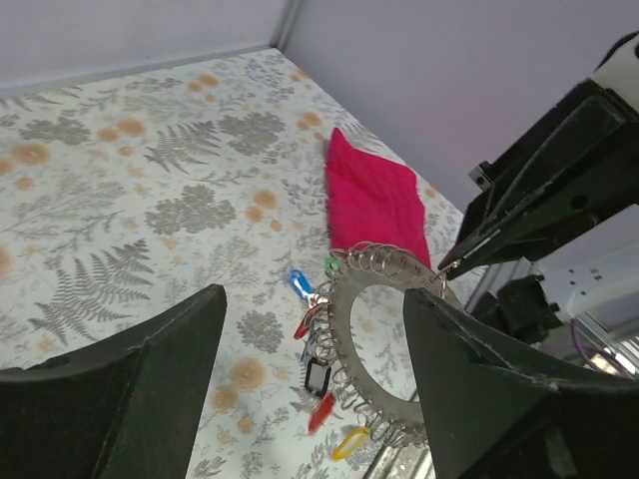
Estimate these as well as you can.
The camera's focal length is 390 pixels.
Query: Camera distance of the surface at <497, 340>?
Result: Around 3.6 inches.
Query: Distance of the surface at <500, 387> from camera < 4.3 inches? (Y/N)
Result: Y.
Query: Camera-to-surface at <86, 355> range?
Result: Around 3.1 inches.
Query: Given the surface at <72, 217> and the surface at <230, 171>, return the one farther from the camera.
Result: The surface at <230, 171>.
